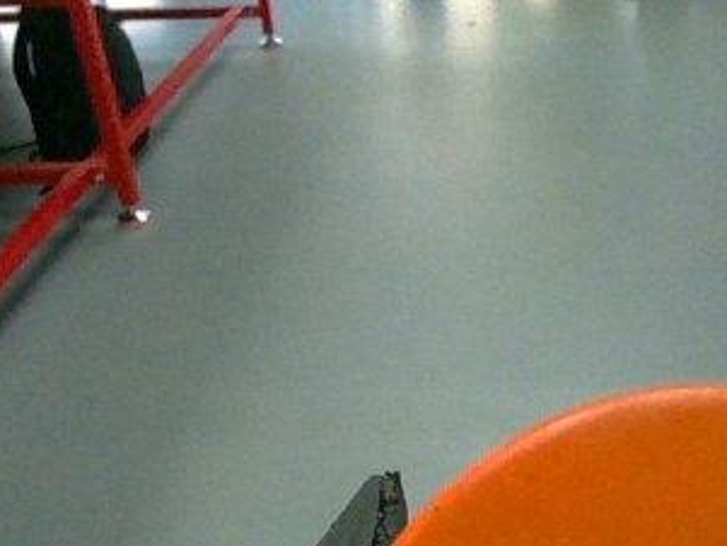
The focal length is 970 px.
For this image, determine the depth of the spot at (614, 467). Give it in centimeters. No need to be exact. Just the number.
7
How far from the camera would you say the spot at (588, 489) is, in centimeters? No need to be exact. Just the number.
7
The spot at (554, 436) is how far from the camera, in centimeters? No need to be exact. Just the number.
7
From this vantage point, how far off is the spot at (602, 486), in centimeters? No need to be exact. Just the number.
7
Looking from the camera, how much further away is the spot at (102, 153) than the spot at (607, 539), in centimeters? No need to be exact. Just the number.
240
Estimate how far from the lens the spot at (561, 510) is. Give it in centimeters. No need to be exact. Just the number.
7
